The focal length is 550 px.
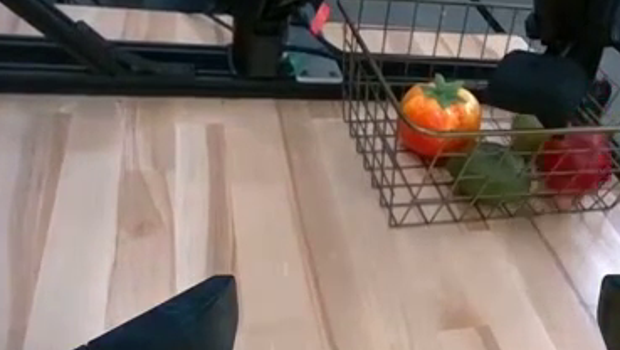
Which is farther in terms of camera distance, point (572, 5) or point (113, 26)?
point (113, 26)

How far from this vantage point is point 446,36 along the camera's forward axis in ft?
2.465

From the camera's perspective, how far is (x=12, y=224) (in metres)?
0.418

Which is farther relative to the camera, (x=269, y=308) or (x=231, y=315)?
(x=269, y=308)

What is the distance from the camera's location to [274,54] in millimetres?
565

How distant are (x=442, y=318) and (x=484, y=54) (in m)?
0.457

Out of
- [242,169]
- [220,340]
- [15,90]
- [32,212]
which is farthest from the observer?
[15,90]

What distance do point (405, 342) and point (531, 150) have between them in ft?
0.796

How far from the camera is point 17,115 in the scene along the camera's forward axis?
0.518 meters

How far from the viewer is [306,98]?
59.2cm

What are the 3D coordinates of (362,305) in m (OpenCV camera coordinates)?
(0.038, 0.094, 0.391)

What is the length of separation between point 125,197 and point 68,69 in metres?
0.172

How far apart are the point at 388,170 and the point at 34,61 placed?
1.156ft

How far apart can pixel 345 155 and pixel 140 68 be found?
0.703 ft

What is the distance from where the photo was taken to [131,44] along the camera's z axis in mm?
602

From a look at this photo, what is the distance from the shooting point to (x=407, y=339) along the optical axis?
373 millimetres

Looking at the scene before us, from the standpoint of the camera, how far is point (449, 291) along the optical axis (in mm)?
409

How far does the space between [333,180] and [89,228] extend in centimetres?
19.8

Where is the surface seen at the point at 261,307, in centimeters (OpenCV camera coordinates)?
(-3.3, 9.2, 38.3)

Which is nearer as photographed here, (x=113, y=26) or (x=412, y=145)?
(x=412, y=145)

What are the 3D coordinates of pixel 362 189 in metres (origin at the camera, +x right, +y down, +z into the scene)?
(0.048, 0.013, 0.491)

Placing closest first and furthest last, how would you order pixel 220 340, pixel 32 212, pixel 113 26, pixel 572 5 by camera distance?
pixel 220 340 → pixel 572 5 → pixel 32 212 → pixel 113 26

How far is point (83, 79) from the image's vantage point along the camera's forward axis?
547 mm
